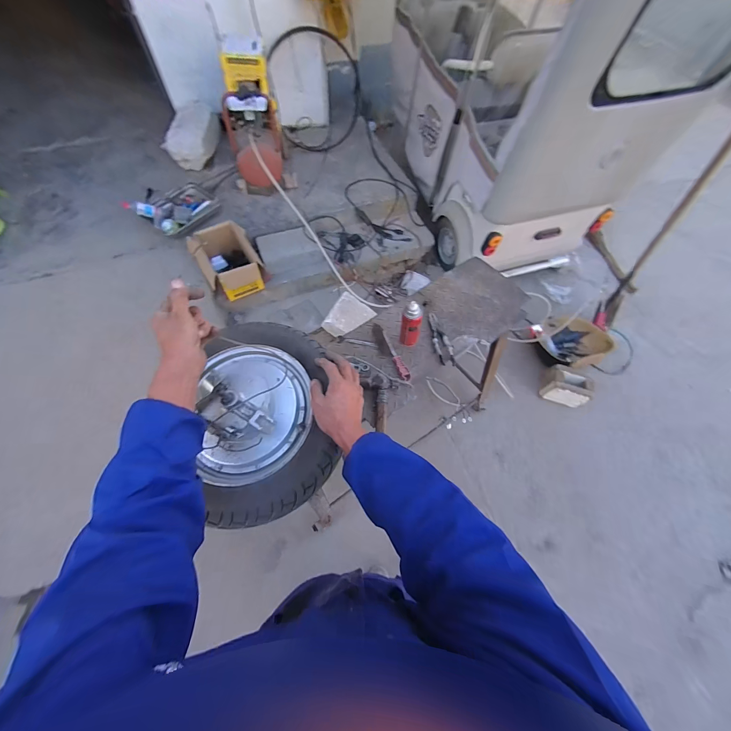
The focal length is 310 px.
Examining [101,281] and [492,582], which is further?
[101,281]

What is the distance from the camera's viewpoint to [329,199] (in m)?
1.973

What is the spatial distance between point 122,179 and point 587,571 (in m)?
3.401

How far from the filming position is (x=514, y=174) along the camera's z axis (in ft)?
4.637

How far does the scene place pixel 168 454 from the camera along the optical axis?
1.355 ft

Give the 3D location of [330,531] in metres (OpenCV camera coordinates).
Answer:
(-0.158, 0.750, 1.416)

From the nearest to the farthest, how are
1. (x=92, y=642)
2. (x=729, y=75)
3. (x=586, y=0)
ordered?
(x=92, y=642) → (x=586, y=0) → (x=729, y=75)

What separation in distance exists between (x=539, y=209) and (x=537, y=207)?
0.040 meters

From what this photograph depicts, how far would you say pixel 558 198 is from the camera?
158.7 centimetres

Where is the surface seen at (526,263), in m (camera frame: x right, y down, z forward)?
(1.024, -0.646, 1.998)

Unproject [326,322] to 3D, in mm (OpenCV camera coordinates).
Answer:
(-212, -229, 1692)

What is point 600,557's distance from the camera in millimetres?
1553

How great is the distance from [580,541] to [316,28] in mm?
3260

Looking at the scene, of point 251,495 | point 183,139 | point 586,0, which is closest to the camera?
point 251,495

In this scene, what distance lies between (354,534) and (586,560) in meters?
1.176

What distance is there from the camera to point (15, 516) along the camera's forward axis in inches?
54.98

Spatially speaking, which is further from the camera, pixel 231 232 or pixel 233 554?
pixel 231 232

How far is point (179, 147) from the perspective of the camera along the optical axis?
192.3 cm

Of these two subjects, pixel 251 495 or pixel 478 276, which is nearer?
pixel 251 495

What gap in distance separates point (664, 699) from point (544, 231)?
233.1 centimetres

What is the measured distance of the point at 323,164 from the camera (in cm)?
215.2

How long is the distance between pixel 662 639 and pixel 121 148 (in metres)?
3.979

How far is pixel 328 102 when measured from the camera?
223.2 centimetres
